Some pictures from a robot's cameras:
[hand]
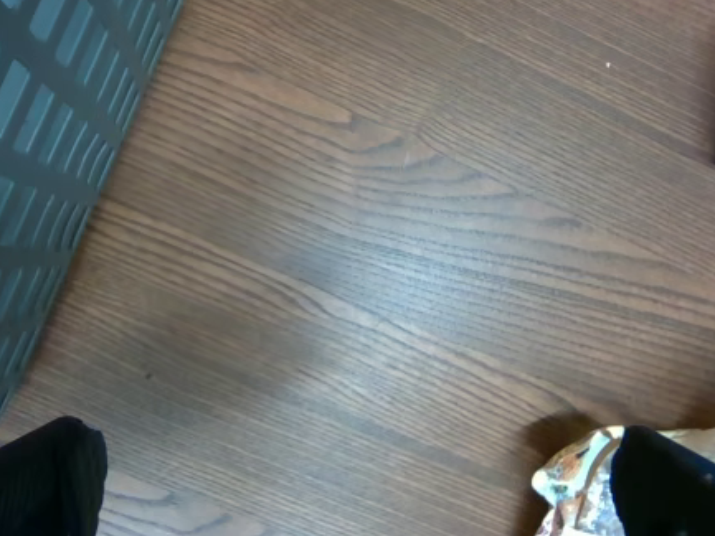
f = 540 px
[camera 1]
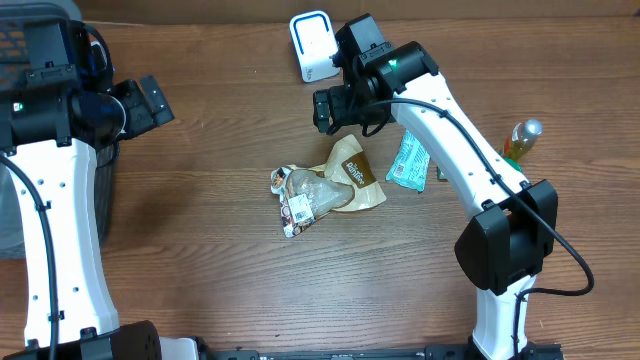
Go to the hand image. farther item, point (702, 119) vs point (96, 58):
point (702, 119)
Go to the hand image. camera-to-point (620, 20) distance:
41 centimeters
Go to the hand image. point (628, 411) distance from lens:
40 centimeters
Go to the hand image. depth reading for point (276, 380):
36 centimeters
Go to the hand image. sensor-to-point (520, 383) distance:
39 centimeters
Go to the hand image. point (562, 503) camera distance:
35 centimeters
